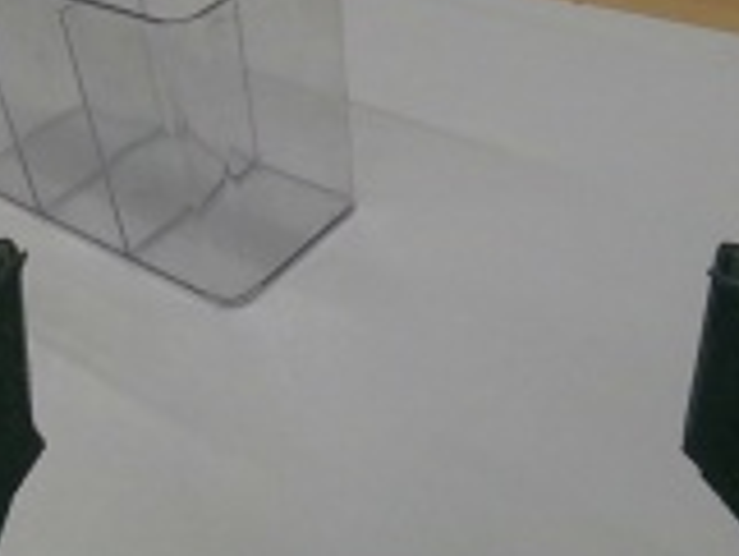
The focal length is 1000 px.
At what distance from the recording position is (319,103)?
268 millimetres

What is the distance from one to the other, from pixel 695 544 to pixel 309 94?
142mm

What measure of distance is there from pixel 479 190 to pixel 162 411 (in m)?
0.120

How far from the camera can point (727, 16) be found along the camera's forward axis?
41.9 cm

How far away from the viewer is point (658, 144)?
1.046ft

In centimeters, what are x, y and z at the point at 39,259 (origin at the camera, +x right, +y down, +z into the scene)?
(-10.0, -0.6, 29.4)

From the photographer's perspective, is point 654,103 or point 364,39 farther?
point 364,39

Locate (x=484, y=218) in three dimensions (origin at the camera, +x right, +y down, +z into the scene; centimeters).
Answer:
(3.3, -1.7, 29.6)

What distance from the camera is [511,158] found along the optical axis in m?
0.318

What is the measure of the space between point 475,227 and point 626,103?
82 millimetres

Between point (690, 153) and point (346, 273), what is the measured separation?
11.5 cm

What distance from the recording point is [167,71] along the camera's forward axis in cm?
22.5

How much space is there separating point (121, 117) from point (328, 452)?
0.321 feet

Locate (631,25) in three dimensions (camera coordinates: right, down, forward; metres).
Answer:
(0.096, -0.094, 0.379)

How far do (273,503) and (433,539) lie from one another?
37mm

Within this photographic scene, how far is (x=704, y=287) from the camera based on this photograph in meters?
0.270

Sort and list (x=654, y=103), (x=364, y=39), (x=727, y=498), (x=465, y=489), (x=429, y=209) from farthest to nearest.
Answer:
1. (x=364, y=39)
2. (x=654, y=103)
3. (x=429, y=209)
4. (x=465, y=489)
5. (x=727, y=498)

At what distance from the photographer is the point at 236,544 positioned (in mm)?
215

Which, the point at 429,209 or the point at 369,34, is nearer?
the point at 429,209

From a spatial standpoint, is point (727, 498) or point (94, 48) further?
point (94, 48)

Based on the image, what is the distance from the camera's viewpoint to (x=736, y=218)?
0.951ft

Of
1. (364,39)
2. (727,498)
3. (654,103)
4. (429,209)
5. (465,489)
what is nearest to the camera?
(727,498)

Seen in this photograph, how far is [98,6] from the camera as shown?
0.225 meters
